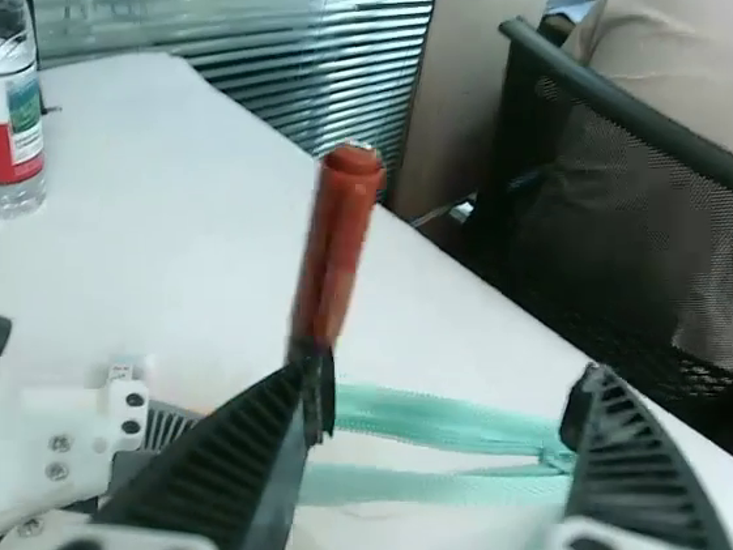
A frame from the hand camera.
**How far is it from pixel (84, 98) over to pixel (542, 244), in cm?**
56.5 cm

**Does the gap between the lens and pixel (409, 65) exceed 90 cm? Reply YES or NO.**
YES

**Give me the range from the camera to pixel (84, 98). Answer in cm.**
66.5 cm

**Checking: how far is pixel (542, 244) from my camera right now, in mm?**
736 mm

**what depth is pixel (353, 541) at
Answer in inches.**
14.3 in

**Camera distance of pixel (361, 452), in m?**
0.410 m

